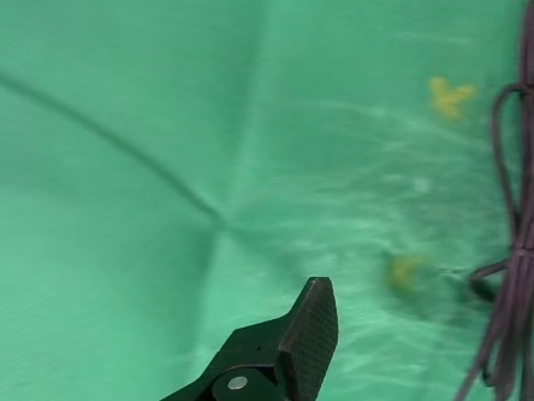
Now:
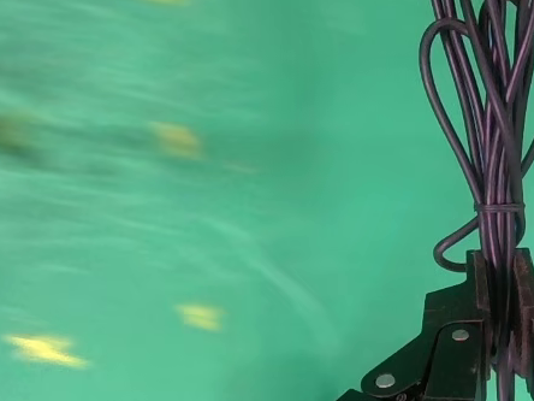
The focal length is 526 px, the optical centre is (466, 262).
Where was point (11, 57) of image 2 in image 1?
[436, 208]
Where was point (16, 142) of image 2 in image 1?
[406, 286]
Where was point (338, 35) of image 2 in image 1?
out of view
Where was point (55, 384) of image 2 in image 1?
out of view
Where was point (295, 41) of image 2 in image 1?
out of view
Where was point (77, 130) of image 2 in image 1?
[458, 281]
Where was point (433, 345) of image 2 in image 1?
on the gripper
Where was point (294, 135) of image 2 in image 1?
out of view
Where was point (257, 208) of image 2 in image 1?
out of view
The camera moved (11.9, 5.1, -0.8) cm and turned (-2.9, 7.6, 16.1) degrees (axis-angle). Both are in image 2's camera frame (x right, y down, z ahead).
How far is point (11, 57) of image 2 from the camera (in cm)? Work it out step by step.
Same point in image 1: (436, 208)
Lens distortion: too large to triangulate
Estimated depth ≈ 18.0 cm
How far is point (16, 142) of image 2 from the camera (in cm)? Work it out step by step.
Same point in image 1: (406, 286)
Lens distortion: too large to triangulate
Estimated depth ≈ 18.6 cm
